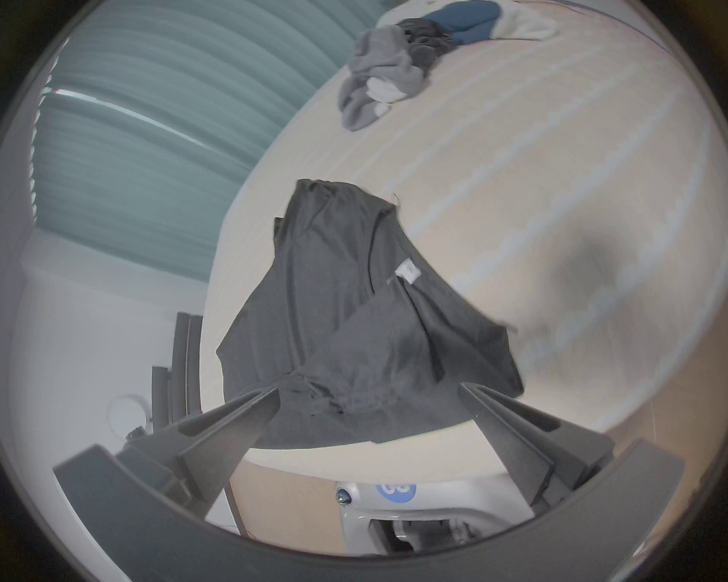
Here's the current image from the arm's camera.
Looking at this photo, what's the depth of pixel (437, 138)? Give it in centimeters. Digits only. 19.9
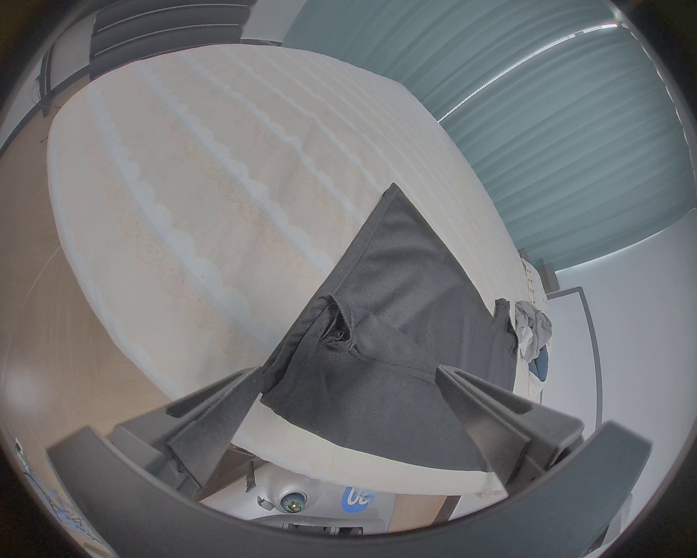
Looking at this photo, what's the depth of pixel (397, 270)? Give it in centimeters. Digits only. 21.3
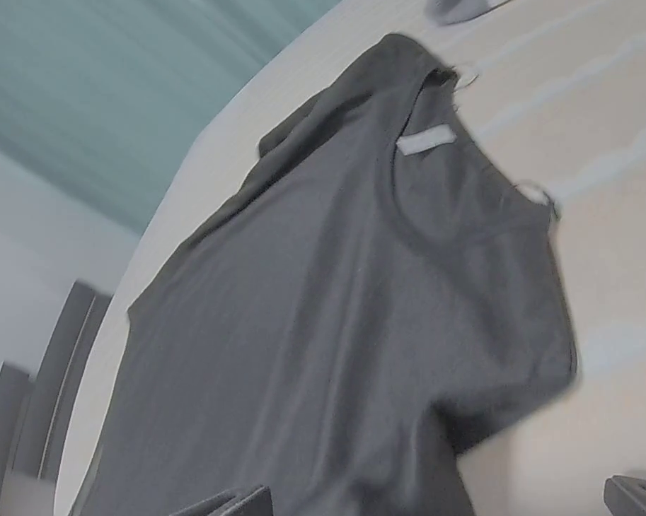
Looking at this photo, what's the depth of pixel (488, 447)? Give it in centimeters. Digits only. 10.8
